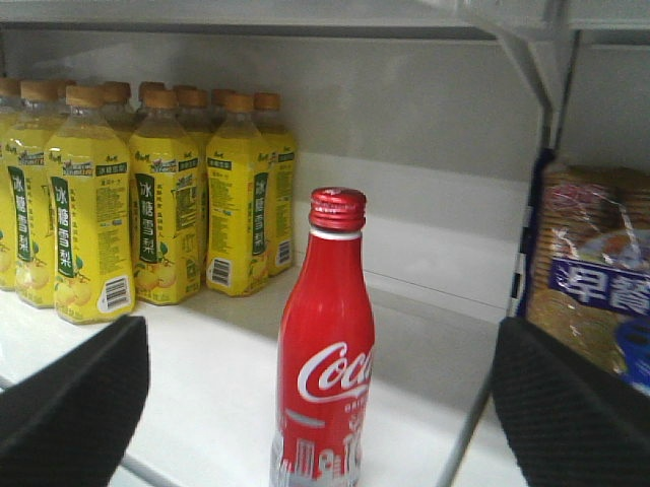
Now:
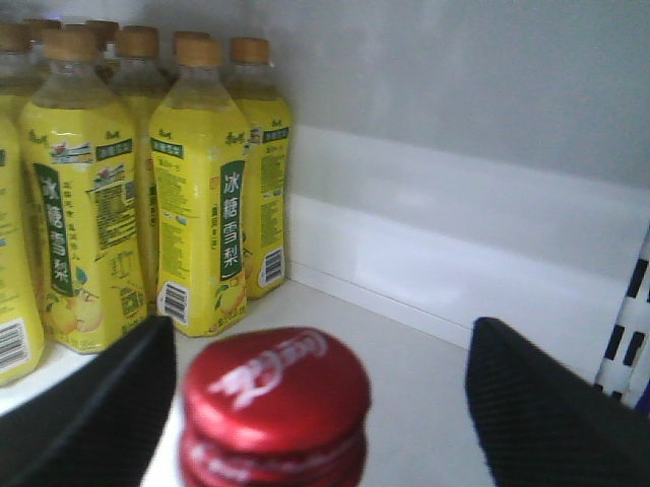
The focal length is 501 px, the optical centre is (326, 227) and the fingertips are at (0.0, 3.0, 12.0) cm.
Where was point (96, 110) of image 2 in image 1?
[178, 139]
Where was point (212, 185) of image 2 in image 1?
[249, 187]
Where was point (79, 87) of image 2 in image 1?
[166, 125]
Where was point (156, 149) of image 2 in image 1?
[212, 165]
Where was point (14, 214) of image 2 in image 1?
[126, 205]
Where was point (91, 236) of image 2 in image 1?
[172, 221]
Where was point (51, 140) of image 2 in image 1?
[151, 157]
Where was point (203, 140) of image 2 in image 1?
[244, 158]
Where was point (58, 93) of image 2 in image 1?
[153, 129]
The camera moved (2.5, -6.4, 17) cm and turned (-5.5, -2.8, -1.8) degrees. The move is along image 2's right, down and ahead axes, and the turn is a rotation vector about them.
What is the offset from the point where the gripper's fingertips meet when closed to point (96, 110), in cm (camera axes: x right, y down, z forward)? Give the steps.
In image 1: (178, 139)
Lens distortion: small
Without the rotation = (178, 139) rotated by (5.5, 2.8, 1.8) degrees = (205, 86)
Parallax in x = 205 − 96 = 109 px
Pixels from centre = 205 − 326 = -121 px
Depth = (focal length × move right − pixels from centre × move ahead) / parallax = (501 × 2.5 − (-121) × 17) / 109 = (1252.5 − (-2057)) / 109 = 3309.5 / 109 = 30.4 cm
Right of the camera ≈ -13.8 cm
Down from the camera ≈ -7.1 cm
From the fingertips = (right, down, depth) − fingertips = (-13.8, -7.1, 30.4) − (0.0, 3.0, 12.0) = (-13.8, -10.1, 18.4) cm
If I closed now, would that point be between the fingertips? no
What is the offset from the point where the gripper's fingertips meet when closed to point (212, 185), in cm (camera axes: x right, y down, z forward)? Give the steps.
In image 1: (249, 187)
Lens distortion: small
Without the rotation = (249, 187) rotated by (5.5, 2.8, 1.8) degrees = (275, 136)
Parallax in x = 275 − 212 = 63 px
Pixels from centre = 275 − 326 = -51 px
Depth = (focal length × move right − pixels from centre × move ahead) / parallax = (501 × 2.5 − (-51) × 17) / 63 = (1252.5 − (-867)) / 63 = 2119.5 / 63 = 33.6 cm
Right of the camera = (x − centre x) × depth / focal length = (212 − 326) × 33.6 / 501 = -7.6 cm
Down from the camera = (y − centre y) × depth / focal length = (185 − 227) × 33.6 / 501 = -2.8 cm
From the fingertips = (right, down, depth) − fingertips = (-7.6, -2.8, 33.6) − (0.0, 3.0, 12.0) = (-7.6, -5.8, 21.6) cm
If I closed now, would that point be between the fingertips? no
